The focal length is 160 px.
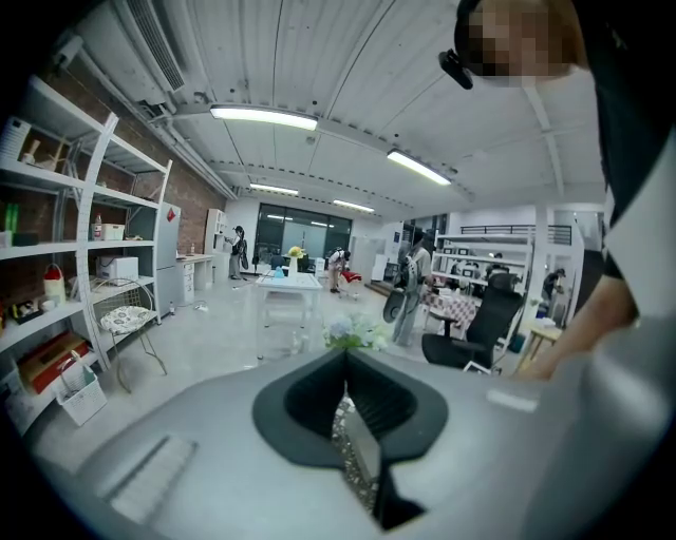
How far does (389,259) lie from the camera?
555.4 centimetres

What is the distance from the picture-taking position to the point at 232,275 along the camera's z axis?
409.5cm

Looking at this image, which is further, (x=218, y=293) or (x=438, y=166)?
(x=218, y=293)

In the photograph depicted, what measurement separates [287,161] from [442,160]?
2896 mm

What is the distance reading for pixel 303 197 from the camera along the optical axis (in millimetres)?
4597

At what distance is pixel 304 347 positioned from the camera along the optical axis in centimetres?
169.9

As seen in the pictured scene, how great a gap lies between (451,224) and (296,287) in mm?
7618

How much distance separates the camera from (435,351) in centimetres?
105.9

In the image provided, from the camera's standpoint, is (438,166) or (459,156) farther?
(438,166)

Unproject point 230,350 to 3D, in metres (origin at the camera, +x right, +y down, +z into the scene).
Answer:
(-1.177, 0.853, 1.362)

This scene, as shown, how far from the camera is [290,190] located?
3.637m

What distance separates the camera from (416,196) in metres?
3.664

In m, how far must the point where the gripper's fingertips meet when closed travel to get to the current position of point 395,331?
2.183

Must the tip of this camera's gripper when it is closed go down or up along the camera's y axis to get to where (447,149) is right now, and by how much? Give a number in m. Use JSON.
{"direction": "up", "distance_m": 1.834}

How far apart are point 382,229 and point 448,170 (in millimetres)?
3453

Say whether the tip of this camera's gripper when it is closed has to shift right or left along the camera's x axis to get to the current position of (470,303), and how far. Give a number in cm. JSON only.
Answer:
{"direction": "right", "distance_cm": 170.5}

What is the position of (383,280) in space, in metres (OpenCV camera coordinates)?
(1.544, 0.383, 5.837)

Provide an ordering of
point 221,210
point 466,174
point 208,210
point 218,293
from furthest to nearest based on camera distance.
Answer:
1. point 221,210
2. point 208,210
3. point 218,293
4. point 466,174

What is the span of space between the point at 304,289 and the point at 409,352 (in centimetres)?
149.0

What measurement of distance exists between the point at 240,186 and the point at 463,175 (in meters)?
5.689

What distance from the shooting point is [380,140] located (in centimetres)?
191.2

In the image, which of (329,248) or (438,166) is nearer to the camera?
(438,166)

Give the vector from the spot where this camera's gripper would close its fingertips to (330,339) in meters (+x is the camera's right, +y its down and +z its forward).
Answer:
(-0.042, 0.131, 0.291)

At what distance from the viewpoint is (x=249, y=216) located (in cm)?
438.9

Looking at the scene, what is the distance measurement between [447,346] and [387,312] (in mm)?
945

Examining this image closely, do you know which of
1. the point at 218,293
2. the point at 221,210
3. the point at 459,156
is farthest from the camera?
the point at 221,210

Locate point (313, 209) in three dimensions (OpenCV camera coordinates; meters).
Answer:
(-0.923, -1.897, 4.735)
